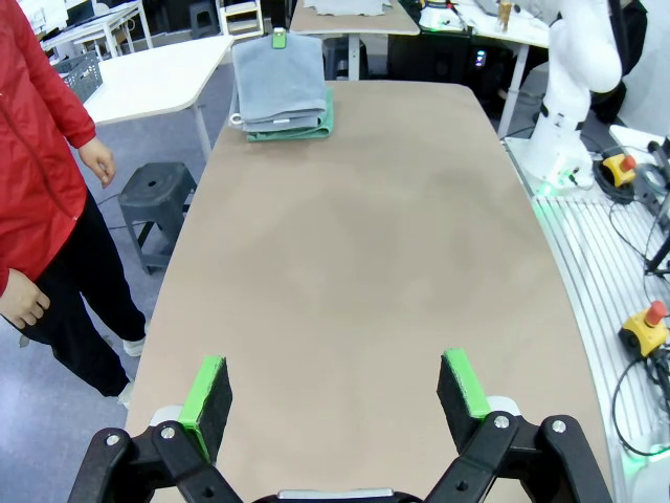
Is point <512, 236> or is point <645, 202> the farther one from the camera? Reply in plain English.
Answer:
Probably point <645, 202>.
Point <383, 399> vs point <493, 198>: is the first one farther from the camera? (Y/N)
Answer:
N
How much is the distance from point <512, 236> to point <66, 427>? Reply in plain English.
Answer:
They're about 1.674 metres apart.
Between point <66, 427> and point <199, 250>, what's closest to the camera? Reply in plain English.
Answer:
That's point <199, 250>.
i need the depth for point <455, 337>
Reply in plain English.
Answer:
I'd say 0.459 metres.
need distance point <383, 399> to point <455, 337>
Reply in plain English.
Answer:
It's about 0.124 metres.
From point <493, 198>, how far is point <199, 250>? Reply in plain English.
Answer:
Around 0.498 metres.
